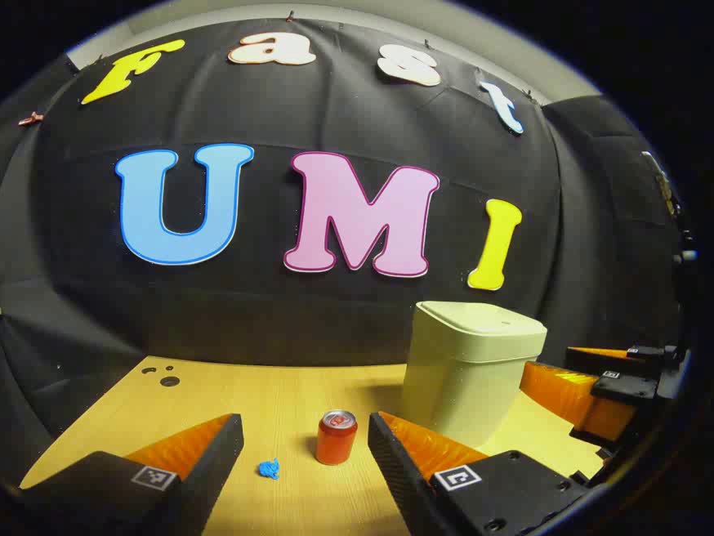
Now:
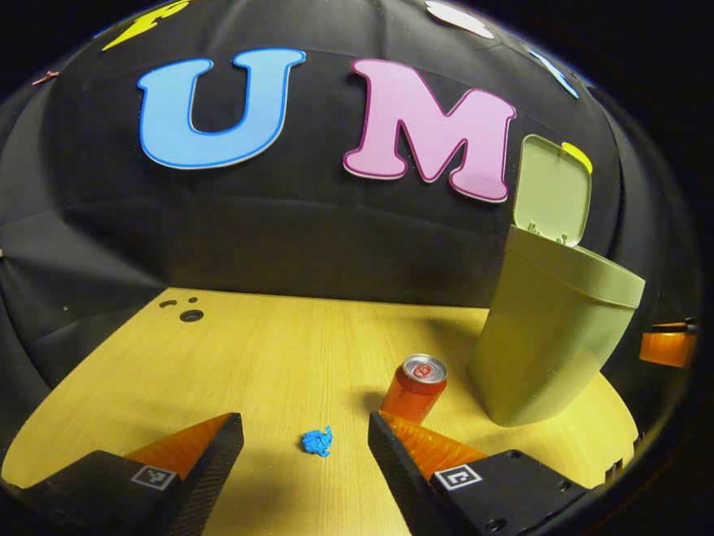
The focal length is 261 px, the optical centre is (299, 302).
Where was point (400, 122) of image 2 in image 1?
[330, 219]
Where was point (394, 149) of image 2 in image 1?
[324, 244]
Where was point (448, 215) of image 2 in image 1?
[374, 293]
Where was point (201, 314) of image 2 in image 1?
[177, 380]
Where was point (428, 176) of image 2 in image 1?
[354, 265]
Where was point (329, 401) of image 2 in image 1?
[279, 445]
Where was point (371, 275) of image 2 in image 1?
[312, 345]
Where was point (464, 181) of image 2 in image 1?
[385, 264]
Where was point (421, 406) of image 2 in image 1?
[343, 445]
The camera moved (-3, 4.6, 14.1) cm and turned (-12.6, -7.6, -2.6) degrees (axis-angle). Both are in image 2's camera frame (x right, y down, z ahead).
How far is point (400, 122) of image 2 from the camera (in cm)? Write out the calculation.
Match in image 1: (330, 219)
Lens distortion: too large to triangulate
Estimated depth ≈ 32.6 cm
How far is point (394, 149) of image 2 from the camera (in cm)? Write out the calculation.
Match in image 1: (324, 244)
Lens distortion: too large to triangulate
Estimated depth ≈ 36.1 cm
